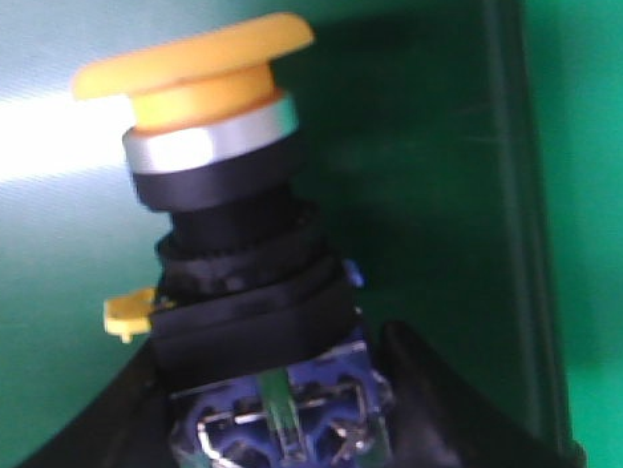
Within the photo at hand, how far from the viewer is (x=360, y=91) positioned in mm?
143

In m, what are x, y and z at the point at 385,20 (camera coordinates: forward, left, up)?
(0.140, -0.016, 0.046)

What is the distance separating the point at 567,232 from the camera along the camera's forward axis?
0.714 ft

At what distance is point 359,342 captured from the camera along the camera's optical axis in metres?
0.103

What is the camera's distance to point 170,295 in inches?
4.06

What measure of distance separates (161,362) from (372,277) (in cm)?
6.7

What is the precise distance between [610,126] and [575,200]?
0.082 ft

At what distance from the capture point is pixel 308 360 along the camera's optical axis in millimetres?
100

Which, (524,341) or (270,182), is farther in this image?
(524,341)

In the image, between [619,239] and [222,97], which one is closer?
[222,97]

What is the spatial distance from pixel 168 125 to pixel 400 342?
0.049 meters

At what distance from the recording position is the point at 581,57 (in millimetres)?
208

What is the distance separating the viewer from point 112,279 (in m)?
0.152

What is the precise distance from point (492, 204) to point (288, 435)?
7.4 cm

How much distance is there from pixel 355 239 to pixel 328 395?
0.173ft

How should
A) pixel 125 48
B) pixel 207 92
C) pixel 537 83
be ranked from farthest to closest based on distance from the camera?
1. pixel 537 83
2. pixel 125 48
3. pixel 207 92

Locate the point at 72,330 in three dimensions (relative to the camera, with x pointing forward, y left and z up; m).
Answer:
(0.155, 0.057, -0.023)

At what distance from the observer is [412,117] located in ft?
0.476

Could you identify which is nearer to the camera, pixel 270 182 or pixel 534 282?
pixel 270 182

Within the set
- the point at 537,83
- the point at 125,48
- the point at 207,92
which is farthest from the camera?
the point at 537,83

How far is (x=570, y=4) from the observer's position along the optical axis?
0.673 feet

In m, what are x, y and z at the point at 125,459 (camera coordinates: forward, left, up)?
(0.076, 0.022, -0.026)

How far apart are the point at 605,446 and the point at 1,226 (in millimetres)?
203
